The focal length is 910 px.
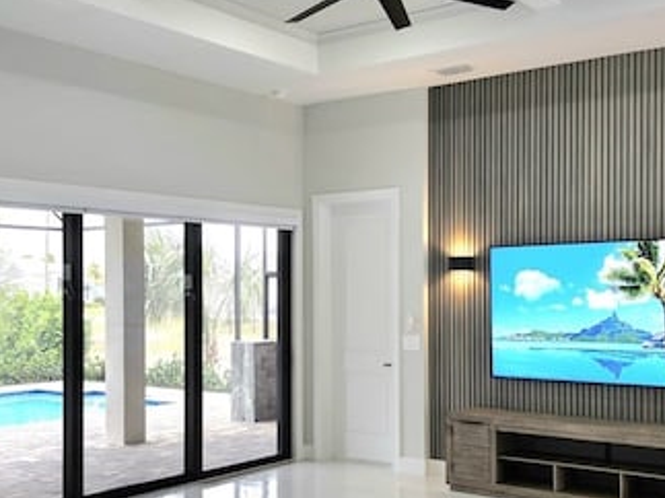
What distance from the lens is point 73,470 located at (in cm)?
588

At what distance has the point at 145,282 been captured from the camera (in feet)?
21.2

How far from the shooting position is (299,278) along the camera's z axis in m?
7.67

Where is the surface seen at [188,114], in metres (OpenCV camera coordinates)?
(-1.06, -0.99, 6.70)

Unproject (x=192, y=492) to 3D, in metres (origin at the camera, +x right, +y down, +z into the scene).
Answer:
(-1.00, 1.73, 6.41)

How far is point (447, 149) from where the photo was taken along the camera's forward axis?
276 inches

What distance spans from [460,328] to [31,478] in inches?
127

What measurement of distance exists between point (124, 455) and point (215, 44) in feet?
9.48

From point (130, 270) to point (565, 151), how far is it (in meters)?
3.16

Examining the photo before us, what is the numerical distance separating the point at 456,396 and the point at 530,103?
224 cm

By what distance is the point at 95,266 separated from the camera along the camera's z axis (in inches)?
238

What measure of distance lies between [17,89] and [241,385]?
2931mm

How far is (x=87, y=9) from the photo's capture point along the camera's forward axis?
5.11 m

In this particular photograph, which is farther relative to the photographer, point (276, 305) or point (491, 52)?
point (276, 305)

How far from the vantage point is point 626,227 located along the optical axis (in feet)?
20.1

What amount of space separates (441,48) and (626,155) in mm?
1447

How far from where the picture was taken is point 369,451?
7493mm

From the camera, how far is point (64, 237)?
5.91 meters

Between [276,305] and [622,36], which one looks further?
[276,305]

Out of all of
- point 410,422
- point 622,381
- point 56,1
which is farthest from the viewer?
point 410,422

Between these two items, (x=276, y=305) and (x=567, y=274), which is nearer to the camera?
(x=567, y=274)

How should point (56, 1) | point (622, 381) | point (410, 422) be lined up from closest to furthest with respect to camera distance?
1. point (56, 1)
2. point (622, 381)
3. point (410, 422)

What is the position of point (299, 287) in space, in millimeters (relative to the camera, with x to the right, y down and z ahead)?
(-280, 324, 7673)
